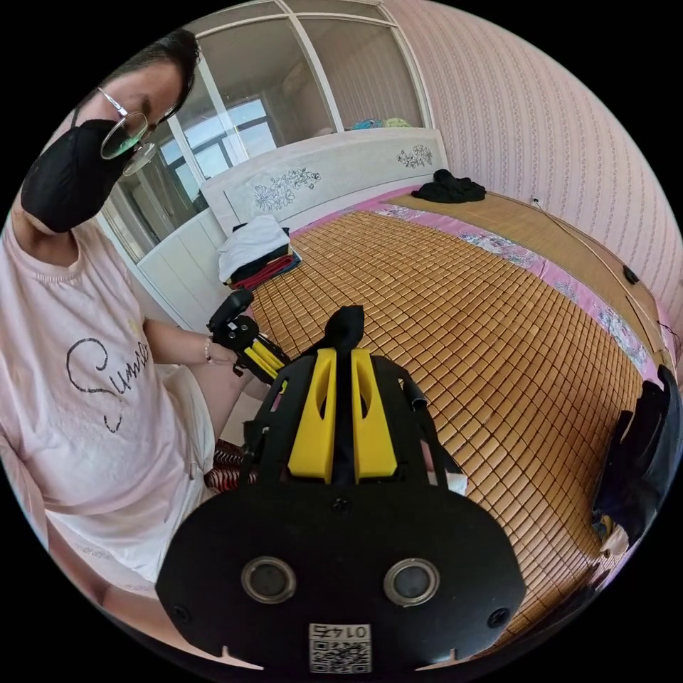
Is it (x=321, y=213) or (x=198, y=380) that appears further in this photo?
(x=321, y=213)

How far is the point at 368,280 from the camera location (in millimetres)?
578

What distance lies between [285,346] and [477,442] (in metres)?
0.467

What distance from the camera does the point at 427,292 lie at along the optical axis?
1.617ft

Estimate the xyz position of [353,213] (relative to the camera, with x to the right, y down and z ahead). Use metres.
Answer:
(0.067, -0.799, 1.017)

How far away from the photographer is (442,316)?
43.5cm

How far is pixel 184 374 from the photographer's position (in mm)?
398

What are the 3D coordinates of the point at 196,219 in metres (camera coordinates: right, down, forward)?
(-0.858, -0.761, 0.838)

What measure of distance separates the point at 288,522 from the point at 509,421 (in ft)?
1.268

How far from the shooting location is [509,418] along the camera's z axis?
0.866ft

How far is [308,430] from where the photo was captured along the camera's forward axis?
70 millimetres

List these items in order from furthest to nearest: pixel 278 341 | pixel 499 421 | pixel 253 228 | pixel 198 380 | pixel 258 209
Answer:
pixel 258 209 > pixel 253 228 > pixel 278 341 > pixel 198 380 > pixel 499 421

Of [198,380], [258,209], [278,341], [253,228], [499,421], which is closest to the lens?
[499,421]

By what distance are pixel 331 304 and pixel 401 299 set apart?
194mm

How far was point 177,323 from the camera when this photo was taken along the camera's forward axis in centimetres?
113.1

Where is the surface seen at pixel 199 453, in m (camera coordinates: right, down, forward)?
(-0.302, 0.221, 0.326)

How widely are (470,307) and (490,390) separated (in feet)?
0.718

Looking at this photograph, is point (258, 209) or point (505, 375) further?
point (258, 209)

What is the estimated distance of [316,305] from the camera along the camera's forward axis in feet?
1.860

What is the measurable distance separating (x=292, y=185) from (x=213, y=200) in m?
0.440

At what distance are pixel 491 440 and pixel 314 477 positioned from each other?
0.344 meters

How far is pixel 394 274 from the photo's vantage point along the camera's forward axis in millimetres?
567

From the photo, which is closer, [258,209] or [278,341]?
[278,341]
